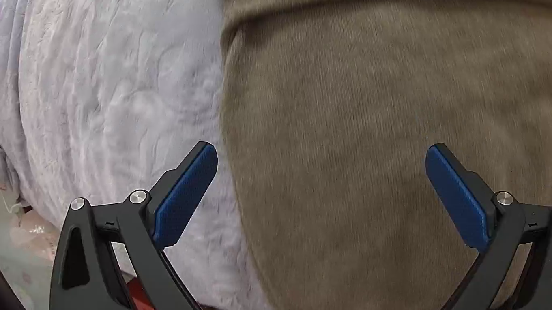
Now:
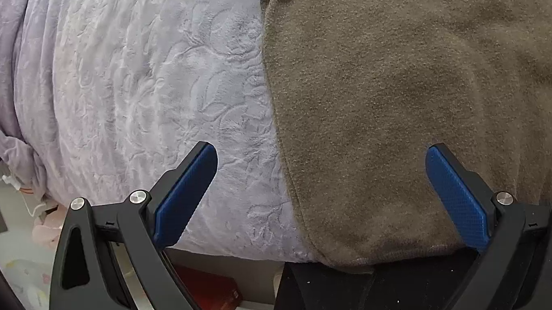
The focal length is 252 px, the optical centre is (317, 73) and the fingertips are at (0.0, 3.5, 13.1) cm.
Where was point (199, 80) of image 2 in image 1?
[147, 134]
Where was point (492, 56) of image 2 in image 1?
[532, 148]
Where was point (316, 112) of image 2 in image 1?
[292, 209]
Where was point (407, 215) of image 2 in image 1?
[394, 309]
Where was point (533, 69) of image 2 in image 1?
out of view
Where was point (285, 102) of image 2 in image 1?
[251, 193]
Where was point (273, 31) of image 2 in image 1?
[234, 91]
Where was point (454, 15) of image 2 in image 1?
[498, 93]
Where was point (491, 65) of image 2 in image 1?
[526, 159]
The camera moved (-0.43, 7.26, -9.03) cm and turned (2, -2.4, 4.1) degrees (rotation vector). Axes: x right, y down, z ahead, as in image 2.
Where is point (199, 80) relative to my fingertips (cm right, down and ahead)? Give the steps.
In image 1: (147, 134)
Lens distortion: too large to triangulate
Estimated depth ~ 30.1 cm
Right of the camera ~ -15.4 cm
Down from the camera ~ 0.9 cm
From the fingertips = (right, down, depth) - fingertips = (-15.4, 0.9, 30.1) - (0.0, 3.5, 13.1) = (-15.4, -2.6, 17.0) cm
Between the fingers? no
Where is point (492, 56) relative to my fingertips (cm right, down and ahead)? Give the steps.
In image 1: (532, 148)
Lens distortion: too large to triangulate
Estimated depth ~ 22.5 cm
Right of the camera ~ 19.0 cm
Down from the camera ~ -1.8 cm
From the fingertips = (right, down, depth) - fingertips = (19.0, -1.8, 22.5) - (0.0, 3.5, 13.1) = (19.0, -5.3, 9.4) cm
Between the fingers? no
